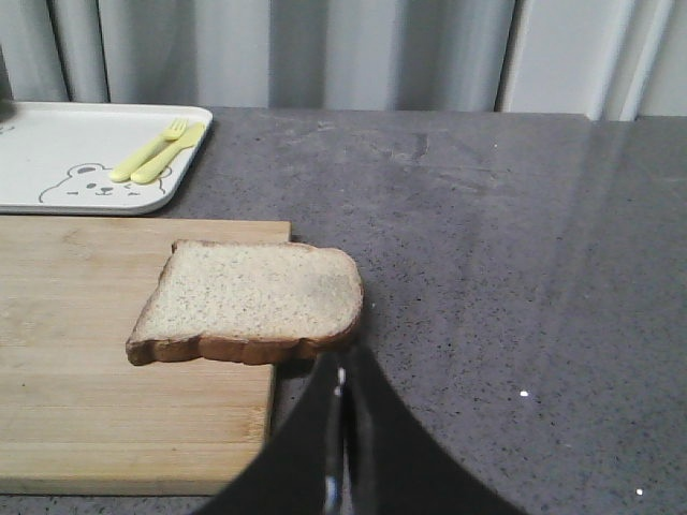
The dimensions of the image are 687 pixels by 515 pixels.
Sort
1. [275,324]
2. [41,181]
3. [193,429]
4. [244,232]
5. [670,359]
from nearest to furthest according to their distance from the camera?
[193,429] → [275,324] → [670,359] → [244,232] → [41,181]

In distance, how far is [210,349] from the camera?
312 millimetres

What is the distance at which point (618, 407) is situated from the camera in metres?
0.32

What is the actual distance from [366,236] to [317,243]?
45mm

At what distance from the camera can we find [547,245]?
1.523 ft

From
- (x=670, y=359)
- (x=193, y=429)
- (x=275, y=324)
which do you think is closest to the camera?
(x=193, y=429)

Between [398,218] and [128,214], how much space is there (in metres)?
0.25

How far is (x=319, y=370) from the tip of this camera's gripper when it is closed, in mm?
18

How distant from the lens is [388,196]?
532 millimetres

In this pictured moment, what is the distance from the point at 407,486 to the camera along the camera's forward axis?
0.07 metres

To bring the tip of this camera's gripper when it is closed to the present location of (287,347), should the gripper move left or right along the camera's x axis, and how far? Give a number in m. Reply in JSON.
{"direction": "left", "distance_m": 0.034}

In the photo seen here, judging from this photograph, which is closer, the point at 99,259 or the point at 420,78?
the point at 99,259

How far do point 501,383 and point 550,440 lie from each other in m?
0.04

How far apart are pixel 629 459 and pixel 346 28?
1.977 feet

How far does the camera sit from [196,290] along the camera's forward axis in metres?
0.34

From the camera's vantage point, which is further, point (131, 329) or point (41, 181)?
point (41, 181)

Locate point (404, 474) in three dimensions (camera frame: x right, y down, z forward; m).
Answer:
(0.008, 0.029, 0.068)

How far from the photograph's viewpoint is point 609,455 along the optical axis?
0.29 meters

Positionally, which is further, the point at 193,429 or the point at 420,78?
the point at 420,78

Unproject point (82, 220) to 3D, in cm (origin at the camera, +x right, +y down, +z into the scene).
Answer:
(-21.4, -2.0, 44.2)

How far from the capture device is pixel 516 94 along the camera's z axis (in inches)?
28.94

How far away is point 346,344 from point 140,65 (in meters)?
0.58

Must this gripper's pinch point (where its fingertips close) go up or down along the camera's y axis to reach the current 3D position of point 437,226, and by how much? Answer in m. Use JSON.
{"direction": "up", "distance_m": 0.049}

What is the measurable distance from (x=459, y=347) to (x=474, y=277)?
8.3cm

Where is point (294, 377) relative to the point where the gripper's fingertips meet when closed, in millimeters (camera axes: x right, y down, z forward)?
(-31, 51, 214)

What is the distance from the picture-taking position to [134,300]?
1.185 ft

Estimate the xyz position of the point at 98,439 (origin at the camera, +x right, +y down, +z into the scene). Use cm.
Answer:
(-12.3, 9.9, 27.1)
